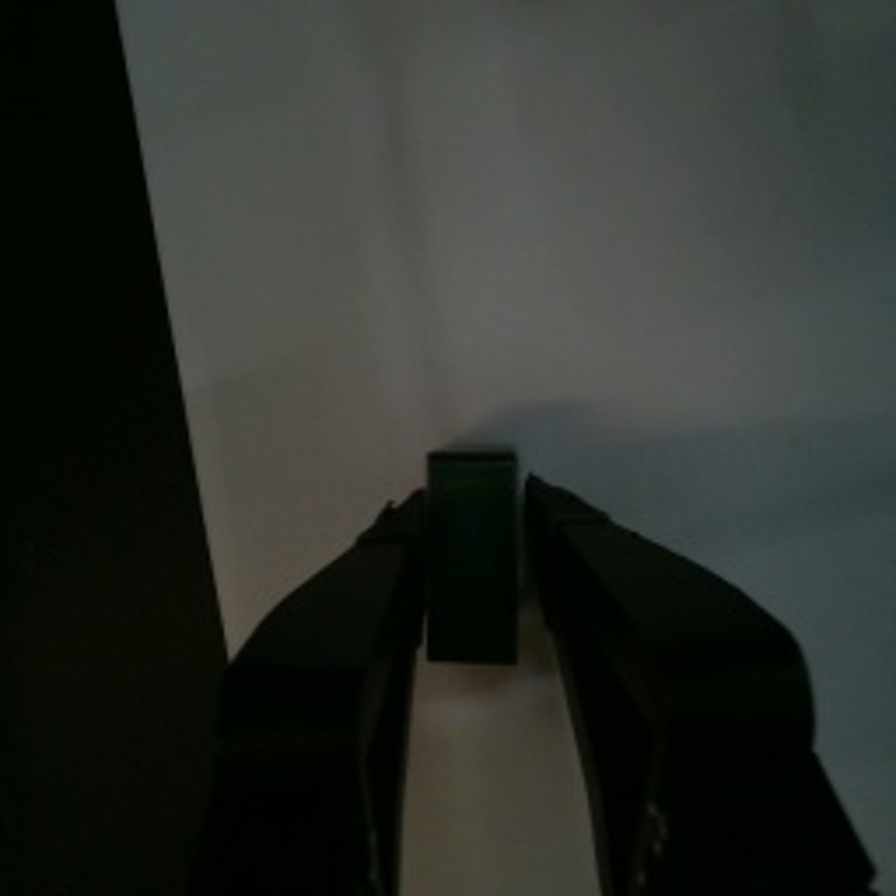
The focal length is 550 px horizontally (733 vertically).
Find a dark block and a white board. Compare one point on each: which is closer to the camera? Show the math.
Dark block: at (467, 554), depth ≈ 12.2 cm
White board: at (530, 246), depth ≈ 15.4 cm
Compare the depths: 12.2 < 15.4
Closer to the camera: dark block
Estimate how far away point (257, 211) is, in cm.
16.3
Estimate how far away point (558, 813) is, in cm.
15.6
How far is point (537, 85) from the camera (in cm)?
15.3
